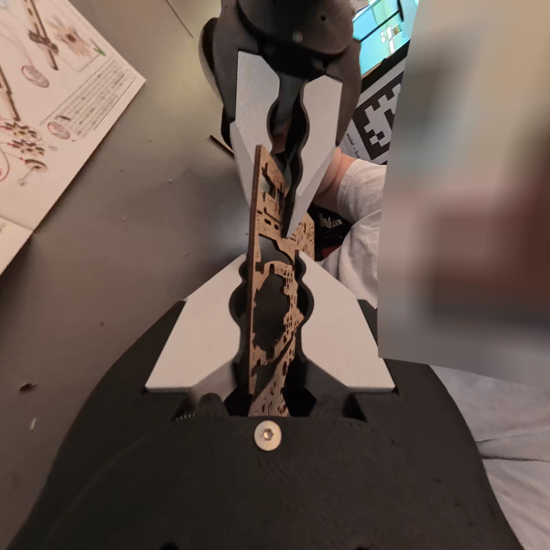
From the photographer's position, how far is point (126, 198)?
0.468 ft

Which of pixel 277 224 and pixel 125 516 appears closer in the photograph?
pixel 125 516

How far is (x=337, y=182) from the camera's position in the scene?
1.394ft

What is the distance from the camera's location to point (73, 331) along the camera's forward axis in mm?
104

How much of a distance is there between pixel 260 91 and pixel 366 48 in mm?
5884

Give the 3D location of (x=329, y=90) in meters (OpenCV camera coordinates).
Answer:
(0.034, -0.115, 0.144)

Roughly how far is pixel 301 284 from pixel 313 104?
0.116 m

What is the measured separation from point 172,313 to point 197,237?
0.106 metres

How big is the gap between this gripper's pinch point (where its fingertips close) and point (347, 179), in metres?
0.330

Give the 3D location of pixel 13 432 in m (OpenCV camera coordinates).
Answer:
(-0.093, 0.056, 0.082)

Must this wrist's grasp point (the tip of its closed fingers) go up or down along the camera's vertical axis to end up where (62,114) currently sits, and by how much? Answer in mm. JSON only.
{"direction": "up", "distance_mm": 72}

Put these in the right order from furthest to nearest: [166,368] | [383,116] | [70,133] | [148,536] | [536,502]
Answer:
[383,116] > [536,502] > [70,133] > [166,368] > [148,536]

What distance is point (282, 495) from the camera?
0.042 metres

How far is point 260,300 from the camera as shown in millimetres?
214

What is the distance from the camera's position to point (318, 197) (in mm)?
467

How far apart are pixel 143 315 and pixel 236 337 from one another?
81mm

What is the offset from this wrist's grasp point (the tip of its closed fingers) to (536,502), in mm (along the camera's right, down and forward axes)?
(222, 206, 42)

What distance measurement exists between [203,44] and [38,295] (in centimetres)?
33.0

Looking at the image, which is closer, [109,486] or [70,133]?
[109,486]

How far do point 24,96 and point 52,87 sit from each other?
0.060 ft

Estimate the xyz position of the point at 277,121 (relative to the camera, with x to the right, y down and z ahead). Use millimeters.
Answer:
(2, -118, 178)

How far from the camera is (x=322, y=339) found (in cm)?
7.8

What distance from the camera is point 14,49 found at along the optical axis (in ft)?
0.375

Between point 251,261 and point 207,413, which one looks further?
point 251,261

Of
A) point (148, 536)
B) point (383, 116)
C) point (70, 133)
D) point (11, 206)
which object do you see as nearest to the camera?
point (148, 536)

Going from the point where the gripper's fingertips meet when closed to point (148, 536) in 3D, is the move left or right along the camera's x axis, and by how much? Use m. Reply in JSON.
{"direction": "left", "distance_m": 0.020}

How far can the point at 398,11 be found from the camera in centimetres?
411.3
